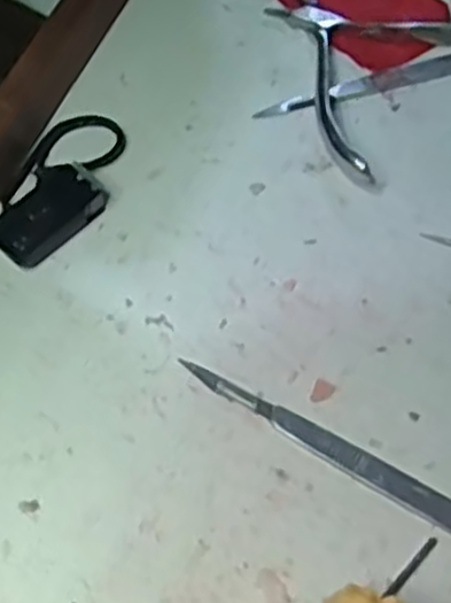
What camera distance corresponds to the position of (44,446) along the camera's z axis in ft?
0.972

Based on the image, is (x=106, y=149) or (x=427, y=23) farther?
(x=427, y=23)

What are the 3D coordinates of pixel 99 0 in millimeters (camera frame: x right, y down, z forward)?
(-59, -141, 388)

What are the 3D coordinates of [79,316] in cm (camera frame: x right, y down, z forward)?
(-5.6, 0.6, 32.3)

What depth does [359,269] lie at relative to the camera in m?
0.334

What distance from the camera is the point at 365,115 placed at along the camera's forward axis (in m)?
0.374

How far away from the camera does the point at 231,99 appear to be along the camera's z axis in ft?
1.250

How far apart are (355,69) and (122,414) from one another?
0.193 m

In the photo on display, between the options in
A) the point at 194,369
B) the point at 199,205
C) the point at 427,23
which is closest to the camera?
the point at 194,369

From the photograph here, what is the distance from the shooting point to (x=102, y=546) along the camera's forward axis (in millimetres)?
280

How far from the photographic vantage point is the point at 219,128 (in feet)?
1.223

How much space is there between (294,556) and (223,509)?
27 millimetres

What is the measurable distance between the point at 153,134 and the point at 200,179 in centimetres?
3.3

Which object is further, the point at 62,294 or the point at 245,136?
the point at 245,136

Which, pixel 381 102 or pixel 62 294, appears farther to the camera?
pixel 381 102

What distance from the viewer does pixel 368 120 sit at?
37.3 cm

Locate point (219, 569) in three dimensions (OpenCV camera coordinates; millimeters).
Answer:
(-2, 86, 278)

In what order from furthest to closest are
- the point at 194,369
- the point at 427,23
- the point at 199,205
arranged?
the point at 427,23 → the point at 199,205 → the point at 194,369

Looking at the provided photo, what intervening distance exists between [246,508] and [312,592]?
3.3 cm

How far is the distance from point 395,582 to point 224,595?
0.175 feet

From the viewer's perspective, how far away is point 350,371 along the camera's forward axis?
0.312m

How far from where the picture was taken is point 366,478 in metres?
0.291

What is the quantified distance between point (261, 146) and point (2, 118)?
0.111 meters
